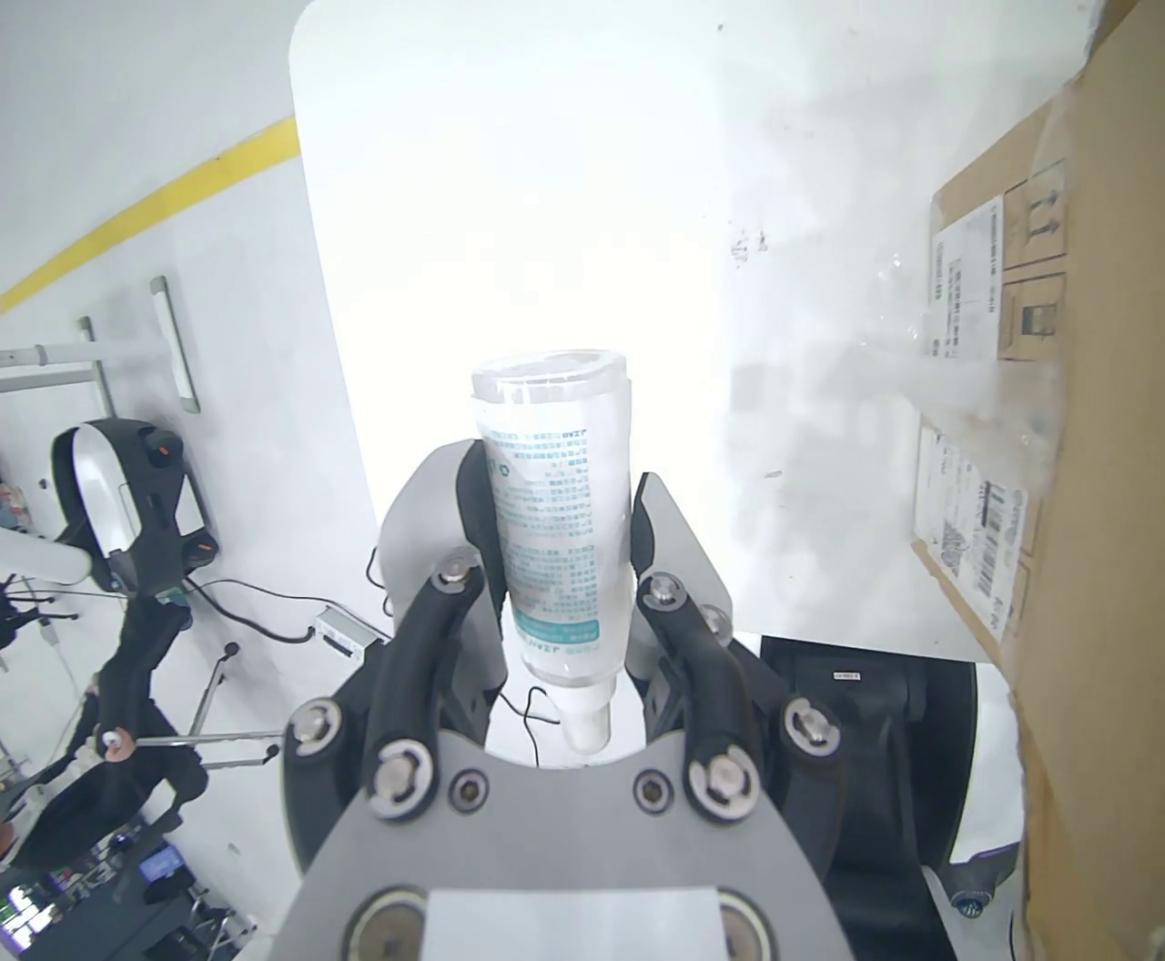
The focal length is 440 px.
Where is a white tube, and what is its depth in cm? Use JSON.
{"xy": [552, 415], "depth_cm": 10.0}
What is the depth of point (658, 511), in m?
0.11
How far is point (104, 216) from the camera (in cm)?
150.8
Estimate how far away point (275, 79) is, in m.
1.09
